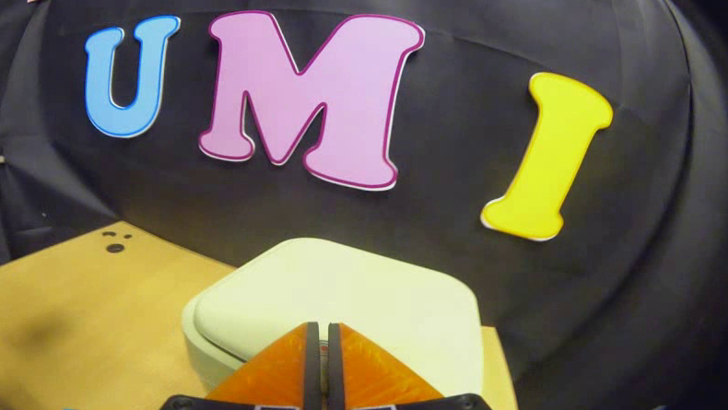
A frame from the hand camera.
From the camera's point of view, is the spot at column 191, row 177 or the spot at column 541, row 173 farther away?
The spot at column 191, row 177.

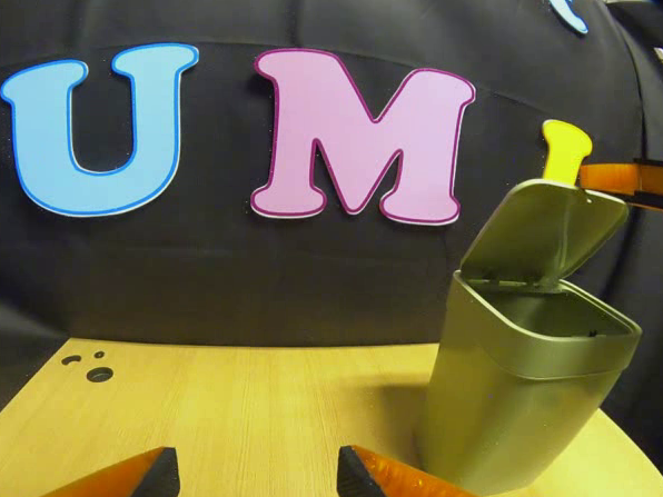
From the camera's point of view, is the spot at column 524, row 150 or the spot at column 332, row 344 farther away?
The spot at column 332, row 344.

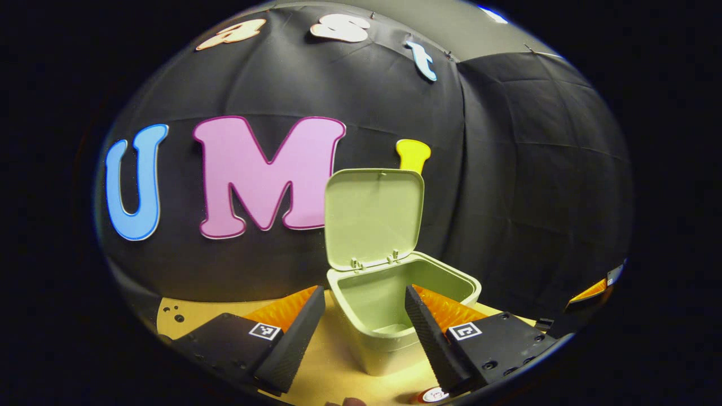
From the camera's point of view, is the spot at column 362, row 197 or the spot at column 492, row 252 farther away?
The spot at column 492, row 252.

